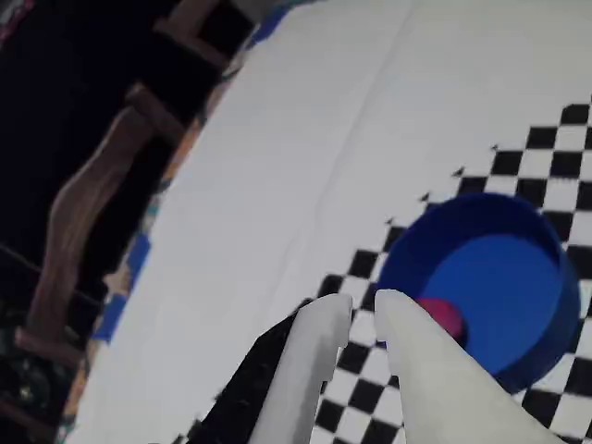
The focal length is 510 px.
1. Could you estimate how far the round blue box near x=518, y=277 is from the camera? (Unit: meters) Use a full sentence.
The round blue box near x=518, y=277 lies at roughly 0.252 meters from the camera.
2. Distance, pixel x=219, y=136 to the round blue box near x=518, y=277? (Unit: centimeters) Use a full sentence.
The vector from pixel x=219, y=136 to the round blue box near x=518, y=277 has a length of 39.4 centimeters.
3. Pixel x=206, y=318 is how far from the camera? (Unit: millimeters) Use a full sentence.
The camera is separated from pixel x=206, y=318 by 406 millimeters.
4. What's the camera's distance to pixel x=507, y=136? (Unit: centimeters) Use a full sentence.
The camera is separated from pixel x=507, y=136 by 30.1 centimeters.
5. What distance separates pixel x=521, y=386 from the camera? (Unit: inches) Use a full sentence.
Seen from the camera, pixel x=521, y=386 lies at a depth of 8.4 inches.
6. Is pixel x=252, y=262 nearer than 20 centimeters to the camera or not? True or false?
false
